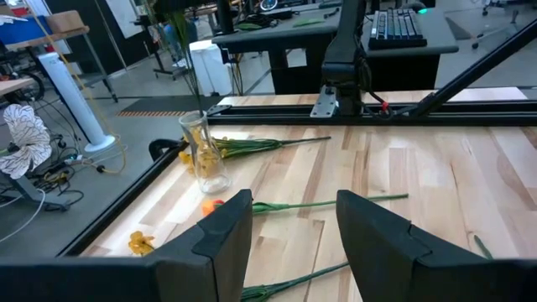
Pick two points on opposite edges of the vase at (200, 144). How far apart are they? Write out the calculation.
Physical span ~ 15.1 cm
Endpoints: (189, 112), (218, 192)
Span in pixels = sqrt((218 - 189)**2 + (192 - 112)**2) = 85 px
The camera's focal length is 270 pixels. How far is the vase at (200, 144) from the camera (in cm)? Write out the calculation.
Distance = focal length * physical span / span in pixels = 270 * 15.1 / 85 = 48.0 cm
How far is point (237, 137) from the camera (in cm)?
64.9
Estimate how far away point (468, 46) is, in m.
3.186
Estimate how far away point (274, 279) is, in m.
0.331
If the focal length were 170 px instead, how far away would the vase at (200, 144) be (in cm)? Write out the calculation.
Distance = focal length * physical span / span in pixels = 170 * 15.1 / 85 = 30.2 cm
